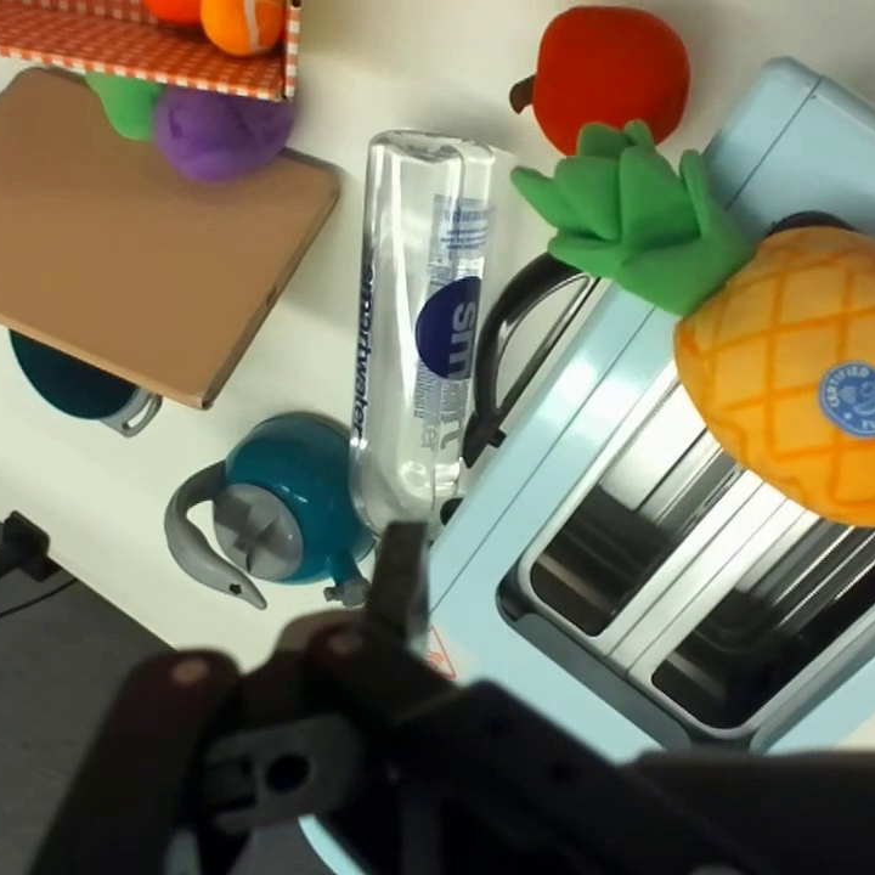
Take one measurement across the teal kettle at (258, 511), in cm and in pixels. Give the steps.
True size ~ 12.0 cm
Endpoints: (165, 514), (352, 509)
Size in pixels = sqrt((352 - 165)**2 + (514 - 509)**2) = 187 px
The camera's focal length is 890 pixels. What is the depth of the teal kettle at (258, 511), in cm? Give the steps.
Depth = focal length * true size / size in pixels = 890 * 12.0 / 187 = 57.1 cm
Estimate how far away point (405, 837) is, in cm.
10.0
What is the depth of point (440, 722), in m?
0.09
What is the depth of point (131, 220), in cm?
56.1
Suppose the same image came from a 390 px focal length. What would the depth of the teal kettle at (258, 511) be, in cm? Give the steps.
Depth = focal length * true size / size in pixels = 390 * 12.0 / 187 = 25.0 cm
